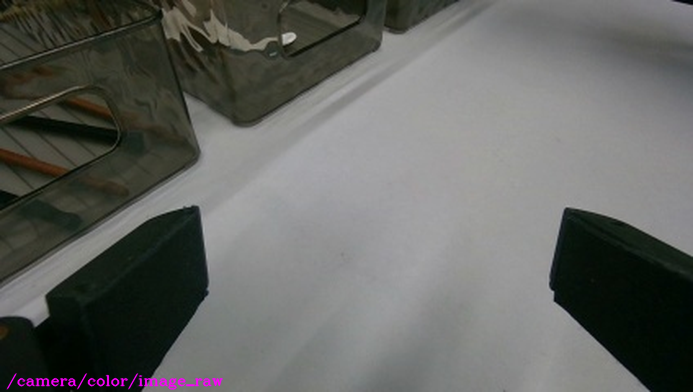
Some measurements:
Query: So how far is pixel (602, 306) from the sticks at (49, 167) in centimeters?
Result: about 22.9 cm
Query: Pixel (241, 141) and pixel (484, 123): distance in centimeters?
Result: about 15.7 cm
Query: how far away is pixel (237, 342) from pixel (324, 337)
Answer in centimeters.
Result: about 3.3 cm
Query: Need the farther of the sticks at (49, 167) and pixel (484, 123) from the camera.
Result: pixel (484, 123)
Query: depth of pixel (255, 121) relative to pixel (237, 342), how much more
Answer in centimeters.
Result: about 8.2 cm
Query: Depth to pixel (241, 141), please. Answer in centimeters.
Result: about 20.9 cm
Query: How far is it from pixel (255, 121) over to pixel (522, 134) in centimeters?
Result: about 17.0 cm
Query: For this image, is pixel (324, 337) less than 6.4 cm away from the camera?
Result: no
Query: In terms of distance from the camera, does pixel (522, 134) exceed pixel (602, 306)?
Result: yes
